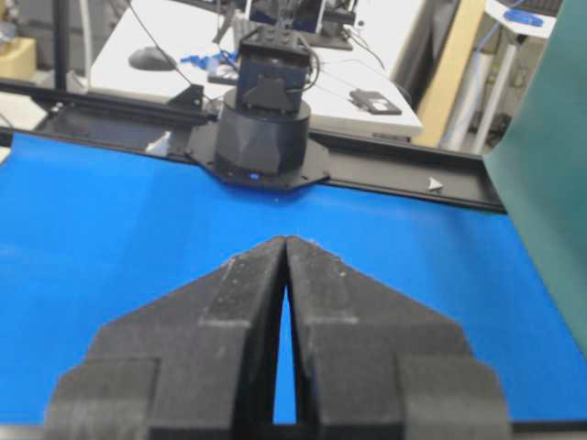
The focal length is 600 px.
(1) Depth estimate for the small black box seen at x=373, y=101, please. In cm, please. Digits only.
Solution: 119.7
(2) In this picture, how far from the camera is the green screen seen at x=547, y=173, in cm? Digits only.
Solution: 75.3
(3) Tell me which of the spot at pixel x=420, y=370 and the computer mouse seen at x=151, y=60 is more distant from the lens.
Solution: computer mouse seen at x=151, y=60
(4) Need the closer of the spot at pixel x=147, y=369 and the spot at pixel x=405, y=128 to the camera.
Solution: spot at pixel x=147, y=369
